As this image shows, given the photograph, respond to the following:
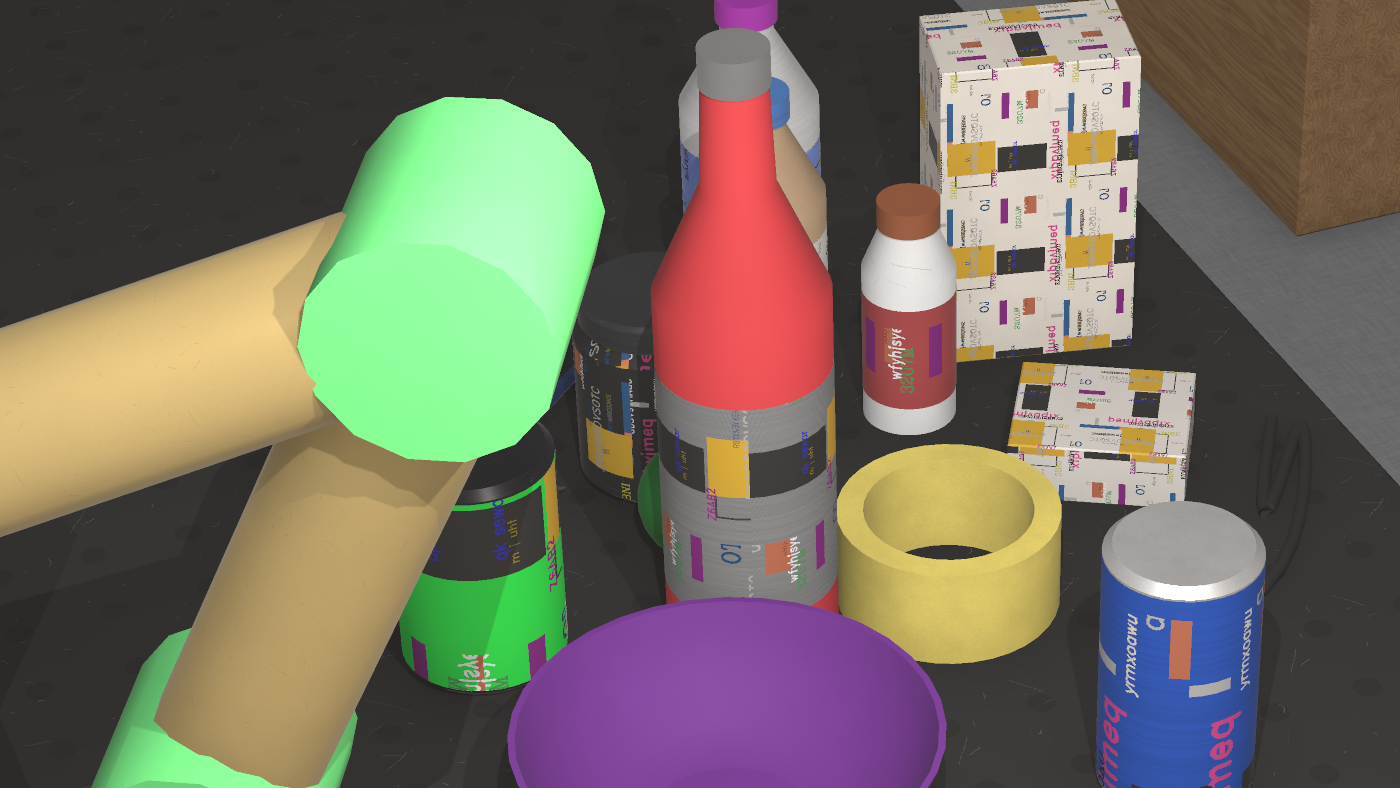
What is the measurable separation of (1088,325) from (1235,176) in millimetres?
1353

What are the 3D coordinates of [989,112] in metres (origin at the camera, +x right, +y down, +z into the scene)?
(0.136, -0.133, 1.790)

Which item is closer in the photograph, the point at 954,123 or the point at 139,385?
the point at 139,385

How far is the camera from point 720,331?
1555 mm

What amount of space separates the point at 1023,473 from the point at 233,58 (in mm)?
645

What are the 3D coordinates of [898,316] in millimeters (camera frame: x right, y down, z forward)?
(93, -36, 1780)

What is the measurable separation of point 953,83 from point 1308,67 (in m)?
1.29

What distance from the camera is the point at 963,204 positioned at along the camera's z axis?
181.6 cm

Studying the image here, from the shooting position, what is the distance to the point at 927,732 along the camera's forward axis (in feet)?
5.13

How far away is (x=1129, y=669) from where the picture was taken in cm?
154.1

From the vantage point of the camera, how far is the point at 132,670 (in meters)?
1.69

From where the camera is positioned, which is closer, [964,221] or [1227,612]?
[1227,612]

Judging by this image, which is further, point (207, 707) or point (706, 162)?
point (706, 162)

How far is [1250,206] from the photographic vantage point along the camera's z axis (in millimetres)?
3144

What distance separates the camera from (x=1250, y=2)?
3078 mm

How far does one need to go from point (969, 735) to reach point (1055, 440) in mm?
185

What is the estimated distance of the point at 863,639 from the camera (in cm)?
160.5
